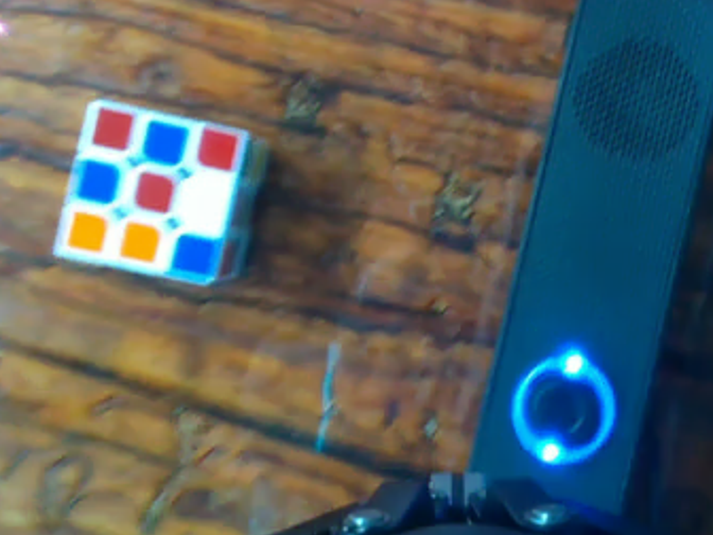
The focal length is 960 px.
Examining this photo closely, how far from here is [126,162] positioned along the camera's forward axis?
35.4cm

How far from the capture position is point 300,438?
0.411 metres

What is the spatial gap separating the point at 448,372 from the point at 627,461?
0.091m

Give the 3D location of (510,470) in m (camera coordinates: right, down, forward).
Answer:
(0.056, 0.074, 0.348)

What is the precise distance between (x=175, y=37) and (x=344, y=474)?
0.196 m

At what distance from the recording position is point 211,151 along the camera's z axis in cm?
35.2

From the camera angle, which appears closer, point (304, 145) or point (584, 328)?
point (584, 328)

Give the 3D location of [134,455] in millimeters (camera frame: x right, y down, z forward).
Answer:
(-91, 77, 416)

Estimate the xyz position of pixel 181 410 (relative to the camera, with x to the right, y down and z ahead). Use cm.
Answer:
(-7.2, 5.9, 41.4)

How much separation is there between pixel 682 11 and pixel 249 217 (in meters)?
0.186

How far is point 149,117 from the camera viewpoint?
353mm

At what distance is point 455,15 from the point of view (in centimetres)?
39.9

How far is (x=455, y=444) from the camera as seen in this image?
408 mm

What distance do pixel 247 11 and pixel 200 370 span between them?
0.495 feet

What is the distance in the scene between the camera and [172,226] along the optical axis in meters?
0.354

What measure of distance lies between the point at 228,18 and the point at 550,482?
0.228m

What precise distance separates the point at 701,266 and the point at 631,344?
0.079 m

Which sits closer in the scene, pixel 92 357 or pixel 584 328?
pixel 584 328

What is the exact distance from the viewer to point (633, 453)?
1.119 ft

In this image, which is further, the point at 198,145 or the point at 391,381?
the point at 391,381

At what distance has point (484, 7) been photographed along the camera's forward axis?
0.398m
